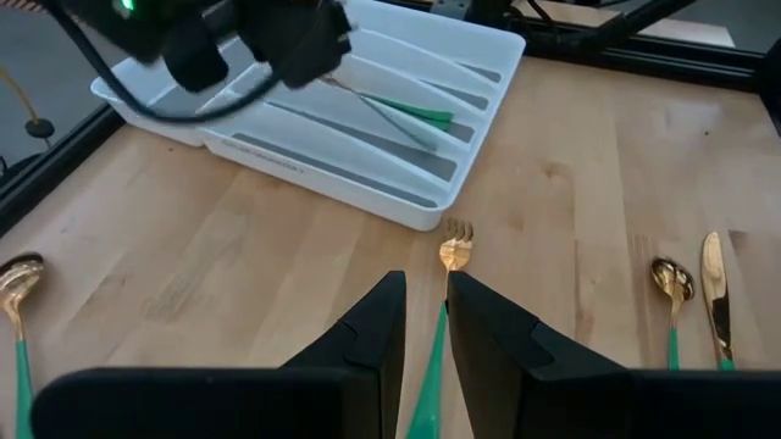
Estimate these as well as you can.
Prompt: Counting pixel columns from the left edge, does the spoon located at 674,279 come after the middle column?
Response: yes

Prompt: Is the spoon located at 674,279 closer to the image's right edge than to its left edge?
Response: yes

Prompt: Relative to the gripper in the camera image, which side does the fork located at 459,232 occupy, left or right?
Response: right

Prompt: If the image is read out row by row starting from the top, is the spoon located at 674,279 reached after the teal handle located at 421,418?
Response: no

